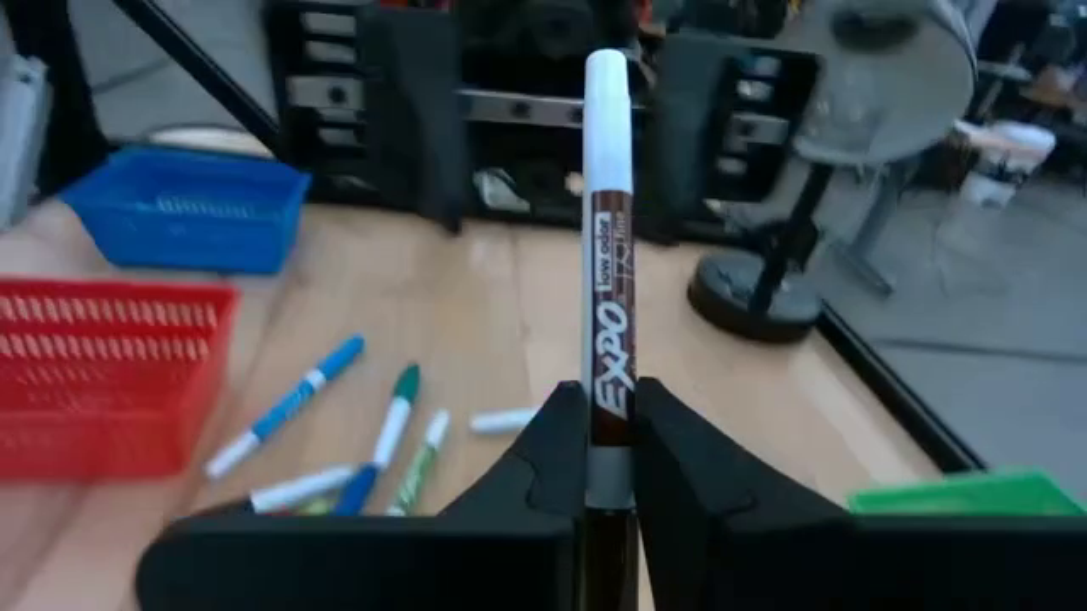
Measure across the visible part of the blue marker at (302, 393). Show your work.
Physical size ≈ 12.8 cm
Edge pixels: (210, 475), (362, 340)
Size in pixels = √((362 - 210)² + (475 - 340)²) = 203 px
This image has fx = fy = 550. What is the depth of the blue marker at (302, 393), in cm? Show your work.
Distance from the camera = focal length × physical size / size in pixels = 550 × 12.8 / 203 = 34.7 cm
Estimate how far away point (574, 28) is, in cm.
18.3
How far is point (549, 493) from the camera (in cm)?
6.2
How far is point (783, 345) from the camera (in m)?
0.505
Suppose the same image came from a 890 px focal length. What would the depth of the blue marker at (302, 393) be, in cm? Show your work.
Distance from the camera = focal length × physical size / size in pixels = 890 × 12.8 / 203 = 56.1 cm
